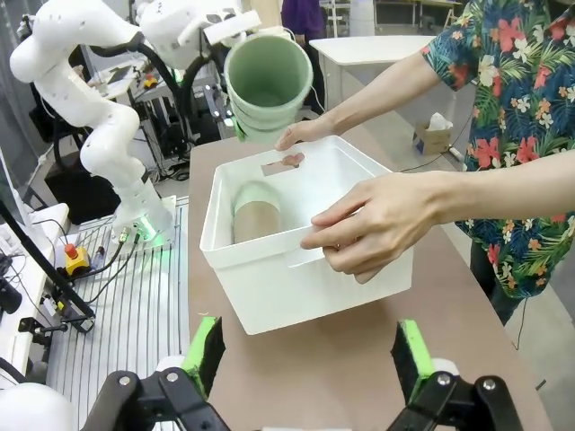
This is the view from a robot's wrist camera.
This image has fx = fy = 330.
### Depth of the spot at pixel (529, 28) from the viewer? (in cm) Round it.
approximately 34 cm

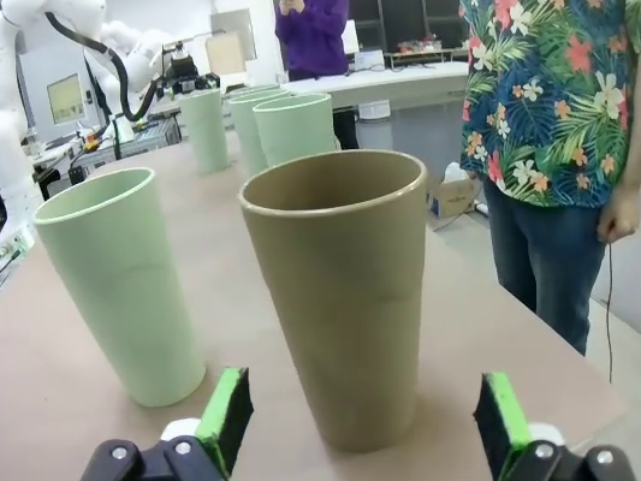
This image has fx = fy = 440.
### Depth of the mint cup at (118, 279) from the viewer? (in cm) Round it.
approximately 24 cm

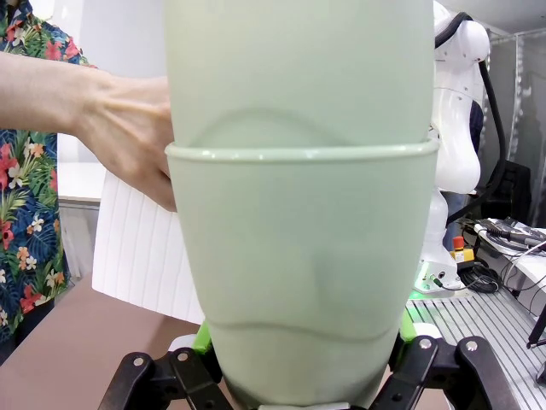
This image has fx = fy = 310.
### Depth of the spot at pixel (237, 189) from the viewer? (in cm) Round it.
approximately 6 cm

